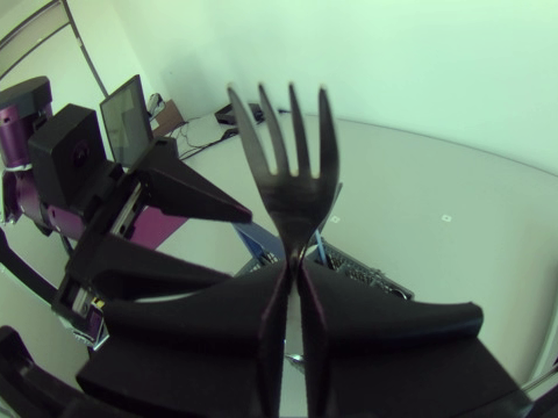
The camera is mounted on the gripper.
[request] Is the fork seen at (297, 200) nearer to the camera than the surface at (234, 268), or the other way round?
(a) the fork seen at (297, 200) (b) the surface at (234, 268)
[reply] a
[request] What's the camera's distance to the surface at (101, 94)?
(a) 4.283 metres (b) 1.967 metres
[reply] b
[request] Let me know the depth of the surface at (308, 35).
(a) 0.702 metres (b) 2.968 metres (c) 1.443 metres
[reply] a
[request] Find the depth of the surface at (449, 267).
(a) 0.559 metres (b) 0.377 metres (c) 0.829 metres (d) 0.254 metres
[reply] b
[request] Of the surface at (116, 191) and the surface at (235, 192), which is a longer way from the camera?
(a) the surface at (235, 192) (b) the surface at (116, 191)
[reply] a
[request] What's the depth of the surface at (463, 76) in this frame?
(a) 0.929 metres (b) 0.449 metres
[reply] b
